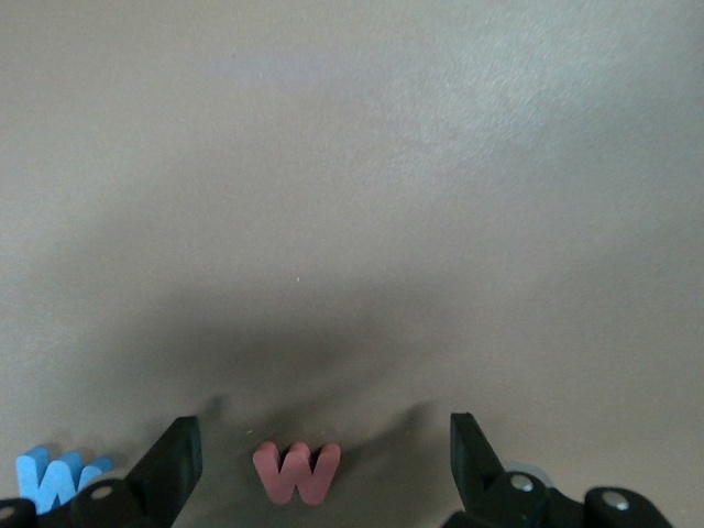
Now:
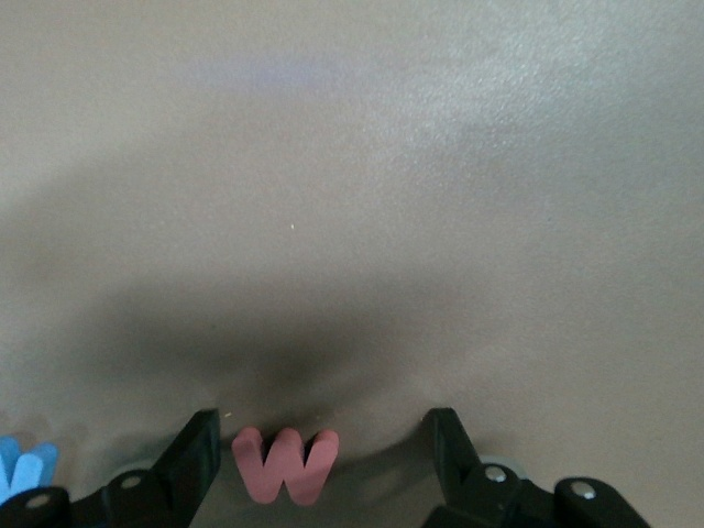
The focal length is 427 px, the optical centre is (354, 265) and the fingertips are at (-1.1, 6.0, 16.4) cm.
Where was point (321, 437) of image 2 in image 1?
[326, 449]
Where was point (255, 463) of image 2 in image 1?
[273, 471]
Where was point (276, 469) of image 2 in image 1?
[290, 475]
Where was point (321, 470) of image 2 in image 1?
[327, 475]
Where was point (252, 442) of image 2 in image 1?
[270, 454]
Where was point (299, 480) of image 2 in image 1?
[309, 484]
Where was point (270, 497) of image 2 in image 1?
[285, 499]
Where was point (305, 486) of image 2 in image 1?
[313, 489]
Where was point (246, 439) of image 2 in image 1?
[265, 452]
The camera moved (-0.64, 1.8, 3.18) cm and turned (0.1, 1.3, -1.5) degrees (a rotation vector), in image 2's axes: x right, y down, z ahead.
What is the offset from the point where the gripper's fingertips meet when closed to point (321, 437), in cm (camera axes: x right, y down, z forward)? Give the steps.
Same point in image 1: (326, 449)
Lens distortion: small, but the shift is too small to rely on once the turn is undone
Depth by eye ≈ 14.7 cm
Right of the camera = (x - centre x) × depth / focal length = (321 - 354) × 14.7 / 427 = -1.1 cm
Down from the camera = (y - centre y) × depth / focal length = (437 - 265) × 14.7 / 427 = 5.9 cm
From the fingertips = (right, down, depth) - fingertips = (-1.1, 5.9, 14.7) - (-1.1, 6.0, 16.4) = (0.0, -0.1, -1.7) cm
Between the fingers? yes
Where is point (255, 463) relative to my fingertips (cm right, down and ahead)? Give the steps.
Same point in image 1: (273, 471)
Lens distortion: small
With the camera's turn undone = (273, 471) rotated by (-0.1, -1.3, 1.5) degrees = (257, 471)
Disparity in y = 471 - 463 = 8 px, too small to triangulate
Depth by eye ≈ 14.4 cm
Right of the camera = (x - centre x) × depth / focal length = (255 - 354) × 14.4 / 427 = -3.3 cm
Down from the camera = (y - centre y) × depth / focal length = (463 - 265) × 14.4 / 427 = 6.7 cm
From the fingertips = (right, down, depth) - fingertips = (-3.3, 6.7, 14.4) - (-1.1, 6.0, 16.4) = (-2.2, 0.7, -2.0) cm
Between the fingers? maybe
